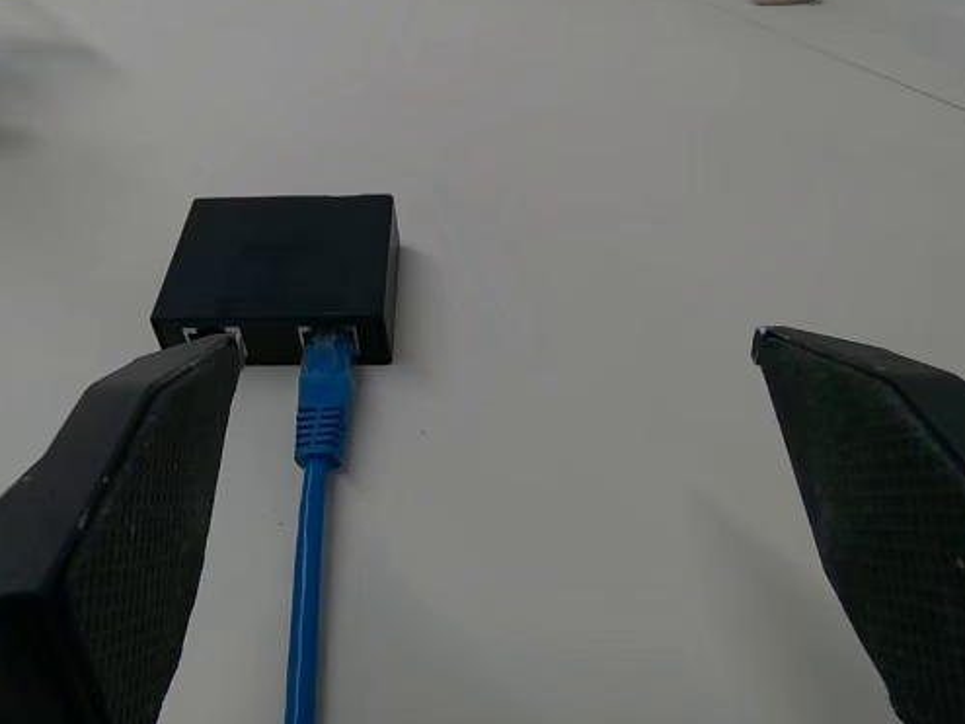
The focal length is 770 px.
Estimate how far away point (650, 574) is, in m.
0.139
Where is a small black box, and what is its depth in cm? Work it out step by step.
Position in the image: (273, 268)
Edges: (164, 280), (394, 280)
Size in pixels = 394 - 164 = 230 px
True size ~ 5.4 cm
Distance from the camera = focal length * true size / size in pixels = 770 * 5.4 / 230 = 18.1 cm
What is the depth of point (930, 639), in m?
0.067
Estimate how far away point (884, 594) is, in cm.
7.4
